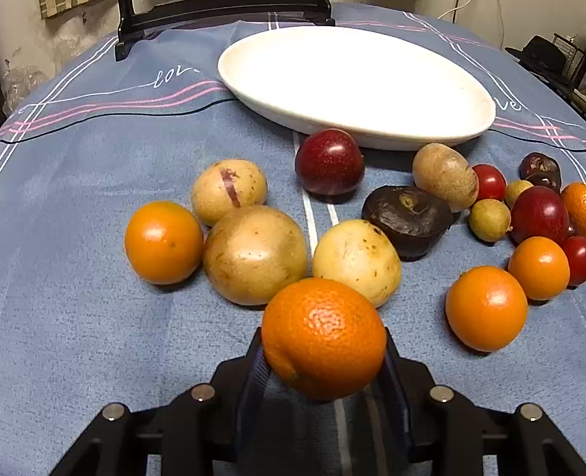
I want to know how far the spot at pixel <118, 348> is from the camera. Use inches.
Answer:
5 in
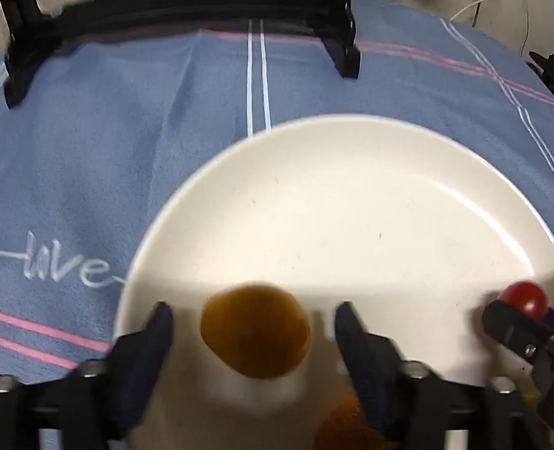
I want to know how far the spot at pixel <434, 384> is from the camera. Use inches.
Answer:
3 in
